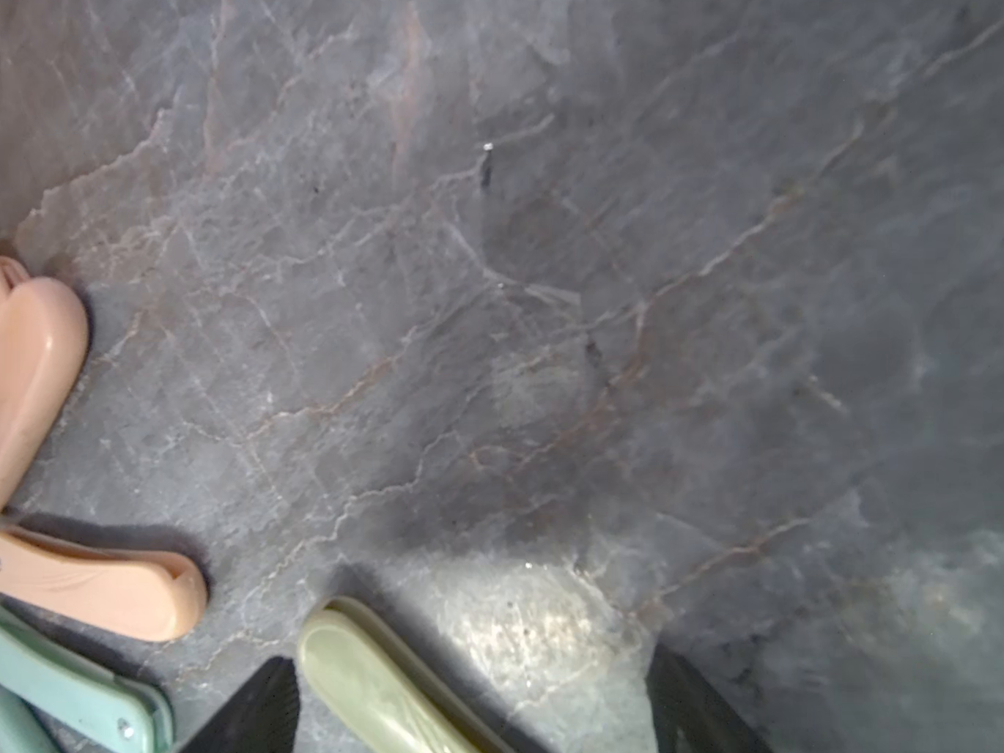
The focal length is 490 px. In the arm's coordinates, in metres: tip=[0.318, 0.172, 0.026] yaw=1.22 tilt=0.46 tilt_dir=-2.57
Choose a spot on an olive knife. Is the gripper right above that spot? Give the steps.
Olive knife: pixel (418, 739)
Where the gripper would land: (491, 649)
Offset right in the image: about -0.014 m
Offset up in the image: about -0.019 m
Image right, in the arm's axes = (cos(yaw), sin(yaw)) = (cos(1.22), sin(1.22)) = (0.344, 0.939)
Image up, in the arm's axes = (-sin(yaw), cos(yaw)) = (-0.939, 0.344)
Move = offset right * image right + offset up * image up = -0.014 * (0.344, 0.939) + (-0.019) * (-0.939, 0.344) = (0.013, -0.020) m
Target = tip + move = (0.318, 0.172) + (0.013, -0.020) = (0.331, 0.152) m
Length of the move = sqrt(0.013^2 + (-0.020)^2) = 0.024 m
Lined up (within 0.02 m)? 0.024 >= 0.02, so no
